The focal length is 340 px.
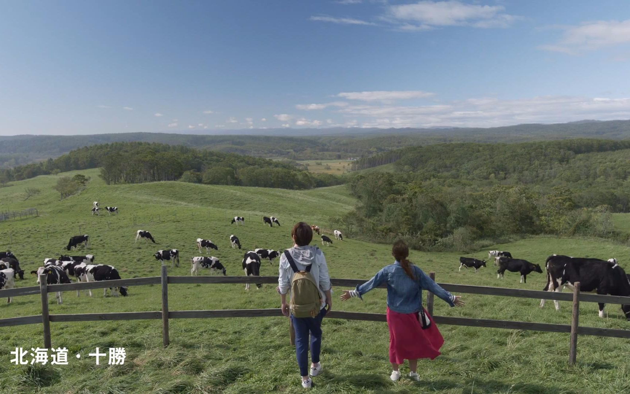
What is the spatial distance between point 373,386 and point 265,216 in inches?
1437

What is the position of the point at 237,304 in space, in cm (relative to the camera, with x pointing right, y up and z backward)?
(-274, -377, -1208)

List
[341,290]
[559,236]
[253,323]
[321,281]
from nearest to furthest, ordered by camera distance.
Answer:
[321,281], [253,323], [341,290], [559,236]

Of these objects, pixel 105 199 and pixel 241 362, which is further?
pixel 105 199

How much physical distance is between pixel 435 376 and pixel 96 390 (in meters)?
5.55

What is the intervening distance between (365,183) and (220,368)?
5513 cm

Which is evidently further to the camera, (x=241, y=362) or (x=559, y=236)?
(x=559, y=236)

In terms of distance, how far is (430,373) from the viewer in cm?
597

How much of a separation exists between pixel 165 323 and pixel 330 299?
3.90 metres

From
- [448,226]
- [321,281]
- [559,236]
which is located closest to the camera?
[321,281]

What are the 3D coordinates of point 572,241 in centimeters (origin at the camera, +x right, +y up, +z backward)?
(2659, -461, -3547)

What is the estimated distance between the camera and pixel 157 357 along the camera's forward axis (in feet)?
21.3

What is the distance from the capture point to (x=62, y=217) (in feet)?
137

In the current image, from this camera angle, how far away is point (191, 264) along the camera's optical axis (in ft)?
75.5

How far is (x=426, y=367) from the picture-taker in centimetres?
621

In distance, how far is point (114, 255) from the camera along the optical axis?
24.0 meters

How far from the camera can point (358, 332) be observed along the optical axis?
27.0 ft

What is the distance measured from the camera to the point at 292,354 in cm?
678

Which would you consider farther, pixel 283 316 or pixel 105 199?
pixel 105 199

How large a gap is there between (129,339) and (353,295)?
5.23m

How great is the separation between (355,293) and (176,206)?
45483 millimetres

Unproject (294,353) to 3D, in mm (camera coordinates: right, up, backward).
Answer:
(-411, -3121, -6863)

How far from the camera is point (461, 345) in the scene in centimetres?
719
